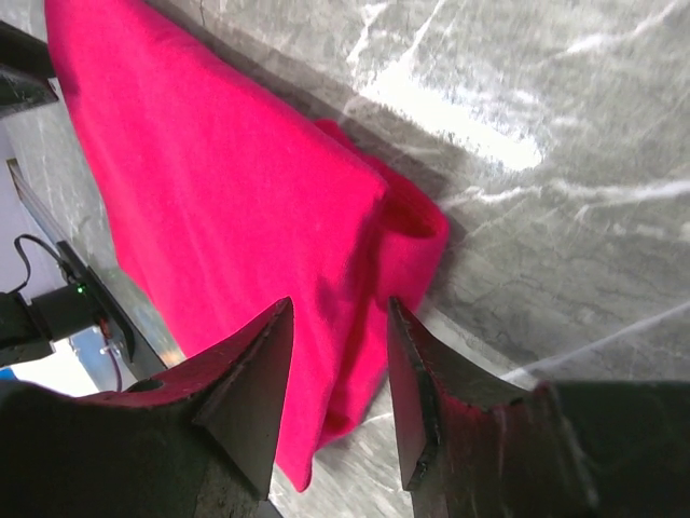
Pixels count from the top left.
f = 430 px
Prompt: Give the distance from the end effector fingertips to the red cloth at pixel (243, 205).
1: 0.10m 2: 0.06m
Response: 2

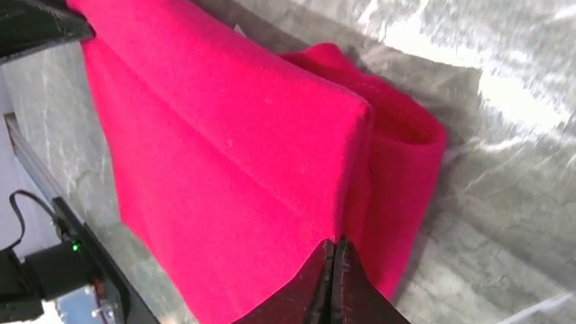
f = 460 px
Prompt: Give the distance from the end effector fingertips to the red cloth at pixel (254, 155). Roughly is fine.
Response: 0.06m.

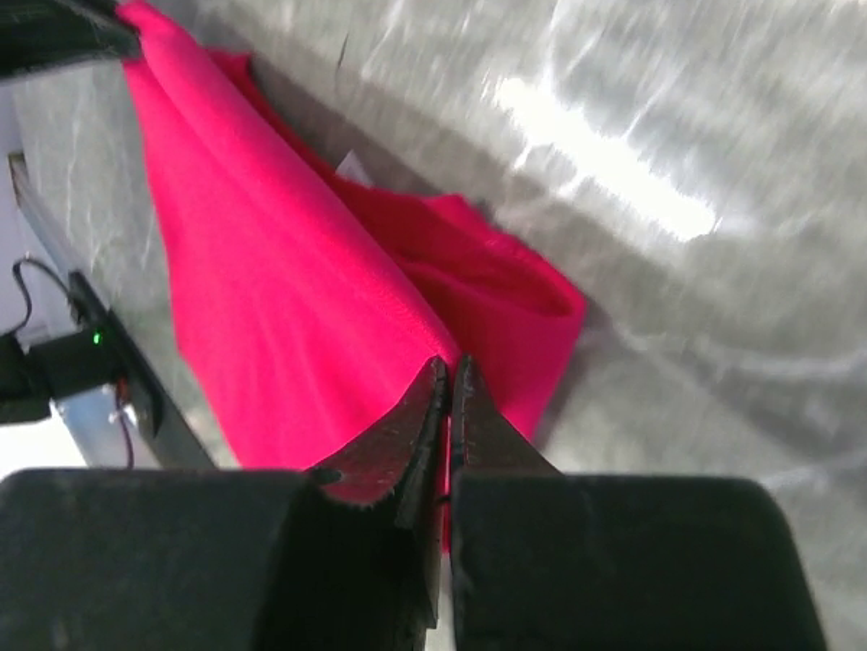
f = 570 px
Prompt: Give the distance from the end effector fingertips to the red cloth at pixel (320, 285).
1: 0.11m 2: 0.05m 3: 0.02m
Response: 1

